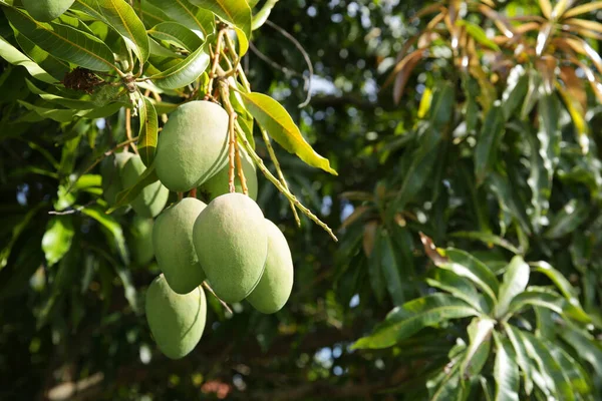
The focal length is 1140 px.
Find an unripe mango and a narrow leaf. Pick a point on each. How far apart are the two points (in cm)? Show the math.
Unripe mango: at (232, 245), depth ≈ 109.9 cm
Narrow leaf: at (64, 41), depth ≈ 120.2 cm
Offset across the image ≈ 27.8 cm
Depth offset = 120.2 − 109.9 = 10.3 cm
Total distance = √(offset across the image² + depth offset²) = √(27.8² + 10.3²) = 29.6 cm
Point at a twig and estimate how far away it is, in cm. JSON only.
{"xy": [281, 185], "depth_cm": 118.8}
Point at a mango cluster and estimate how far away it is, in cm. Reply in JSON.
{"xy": [202, 228], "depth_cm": 110.8}
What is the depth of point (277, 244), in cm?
117.1
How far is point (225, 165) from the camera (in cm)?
118.4
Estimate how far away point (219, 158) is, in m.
1.157
